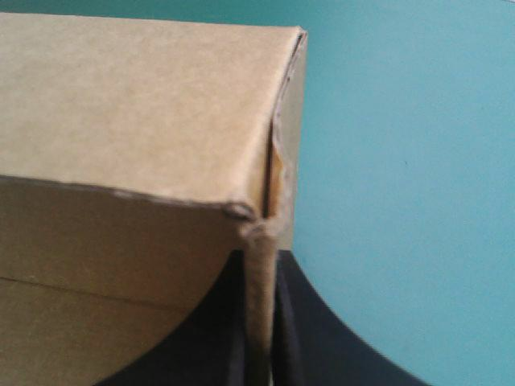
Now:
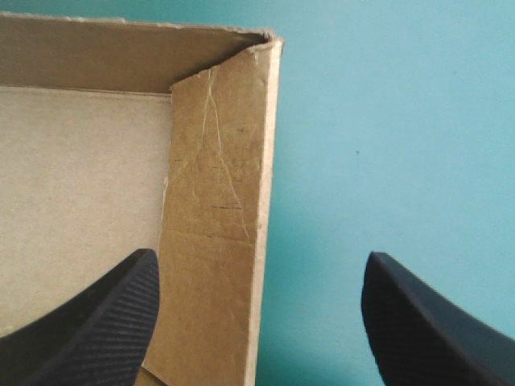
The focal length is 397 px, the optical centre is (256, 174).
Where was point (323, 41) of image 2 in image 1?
[380, 79]
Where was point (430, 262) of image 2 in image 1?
[483, 257]
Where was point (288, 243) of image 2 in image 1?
[351, 232]
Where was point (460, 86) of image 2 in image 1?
[496, 115]
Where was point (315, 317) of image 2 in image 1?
[377, 300]
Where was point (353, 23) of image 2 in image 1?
[404, 68]
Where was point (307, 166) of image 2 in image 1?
[368, 170]
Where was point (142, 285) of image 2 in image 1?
on the gripper
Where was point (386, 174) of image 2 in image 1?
[437, 180]
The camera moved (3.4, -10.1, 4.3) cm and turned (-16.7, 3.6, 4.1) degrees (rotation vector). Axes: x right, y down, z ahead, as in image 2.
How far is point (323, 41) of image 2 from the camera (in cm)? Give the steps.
Match in image 1: (380, 79)
Lens distortion: small
With the camera's turn undone = (380, 79) rotated by (16.7, -3.6, -4.1) degrees = (355, -63)
Disparity in y = -63 - 41 = -104 px
Pixels from centre = -63 - 174 = -237 px
Depth = (focal length * move down - pixels from centre * move ahead) / disparity = (397 * (-10.1) - (-237) * 4.3) / (-104) = (-4009.7 - (-1019.1)) / (-104) = -2990.6 / (-104) = 28.8 cm
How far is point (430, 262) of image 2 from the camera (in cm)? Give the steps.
Match in image 1: (483, 257)
Lens distortion: small
With the camera's turn undone = (483, 257) rotated by (16.7, -3.6, -4.1) degrees = (450, 124)
Disparity in y = 124 - 262 = -138 px
Pixels from centre = 124 - 174 = -50 px
Depth = (focal length * move down - pixels from centre * move ahead) / disparity = (397 * (-10.1) - (-50) * 4.3) / (-138) = (-4009.7 - (-215)) / (-138) = -3794.7 / (-138) = 27.5 cm
